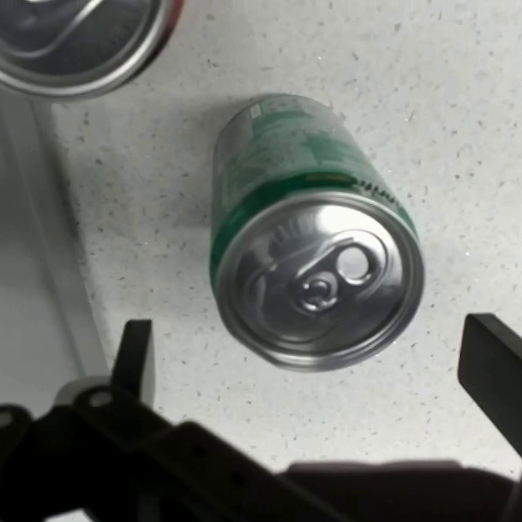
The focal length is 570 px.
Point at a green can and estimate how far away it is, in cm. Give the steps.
Position in the image: (315, 261)
Edges: (211, 230), (417, 237)
Size in pixels = √((417 − 211)² + (237 − 230)²) = 206 px
Physical size ≈ 5.2 cm
Distance = focal length × physical size ÷ size in pixels = 570 × 5.2 ÷ 206 = 14.4 cm
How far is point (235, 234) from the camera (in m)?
0.142
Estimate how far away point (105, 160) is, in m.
0.241
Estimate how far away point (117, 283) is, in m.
0.273
